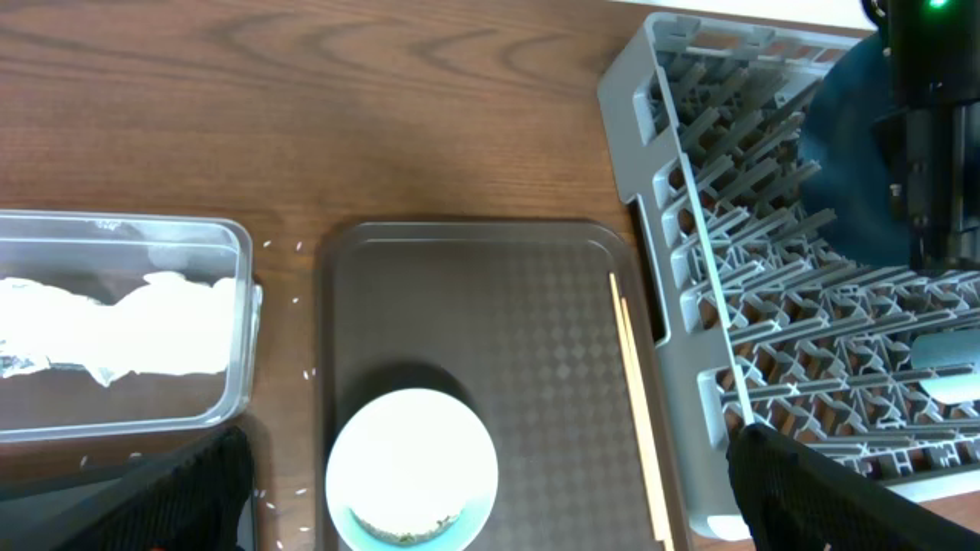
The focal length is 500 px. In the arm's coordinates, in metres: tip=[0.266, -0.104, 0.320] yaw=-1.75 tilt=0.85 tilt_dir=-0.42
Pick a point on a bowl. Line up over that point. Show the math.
Bowl: pixel (409, 469)
Where the gripper would land: (381, 457)
Gap right in the picture ~ 0.022 m
Gap up in the picture ~ -0.007 m
Picture right, in the arm's axes = (cos(yaw), sin(yaw)) = (cos(-1.75), sin(-1.75)) = (-0.178, -0.984)
Picture up, in the arm's axes = (-sin(yaw), cos(yaw)) = (0.984, -0.178)
Move = gap right * picture right + gap up * picture up = 0.022 * (-0.178, -0.984) + (-0.007) * (0.984, -0.178) = (-0.011, -0.020) m
Goal = tip + move = (0.266, -0.104) + (-0.011, -0.020) = (0.255, -0.124) m
Distance to move = sqrt((-0.011)**2 + (-0.020)**2) = 0.023 m
Lined up before moving (within 0.02 m)? 0.023 >= 0.02, so no
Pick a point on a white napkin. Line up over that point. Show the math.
White napkin: pixel (124, 320)
Where the gripper would land: (381, 457)
Gap right in the picture ~ -0.188 m
Gap up in the picture ~ 0.089 m
Picture right, in the arm's axes = (cos(yaw), sin(yaw)) = (cos(-1.75), sin(-1.75)) = (-0.178, -0.984)
Picture up, in the arm's axes = (-sin(yaw), cos(yaw)) = (0.984, -0.178)
Move = gap right * picture right + gap up * picture up = -0.188 * (-0.178, -0.984) + 0.089 * (0.984, -0.178) = (0.121, 0.169) m
Goal = tip + move = (0.266, -0.104) + (0.121, 0.169) = (0.387, 0.065) m
Distance to move = sqrt(0.121**2 + 0.169**2) = 0.208 m
Lined up before moving (within 0.02 m)? 0.208 >= 0.02, so no
